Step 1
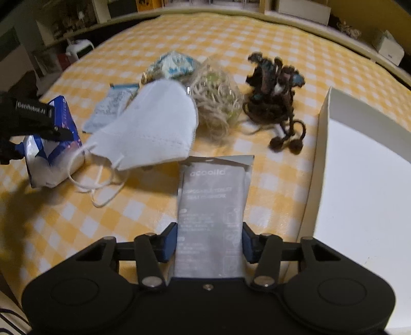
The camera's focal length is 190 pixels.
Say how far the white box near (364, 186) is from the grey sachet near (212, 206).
It's about 20.0 centimeters.

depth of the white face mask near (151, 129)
Depth: 17.3 centimeters.

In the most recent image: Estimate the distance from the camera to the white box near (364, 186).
Looks like 18.3 centimeters.

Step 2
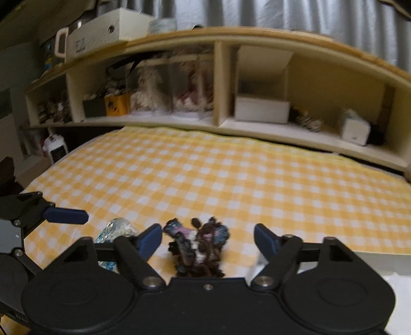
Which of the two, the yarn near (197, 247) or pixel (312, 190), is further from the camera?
My answer is pixel (312, 190).

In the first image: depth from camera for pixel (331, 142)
Around 21.1 centimeters.

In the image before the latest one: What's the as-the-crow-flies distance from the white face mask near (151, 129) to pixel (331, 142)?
21.9 centimeters

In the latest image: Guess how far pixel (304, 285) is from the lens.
It's about 4.9 centimeters away.

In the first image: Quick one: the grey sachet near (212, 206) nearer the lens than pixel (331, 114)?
yes

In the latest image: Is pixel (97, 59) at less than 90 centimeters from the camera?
yes

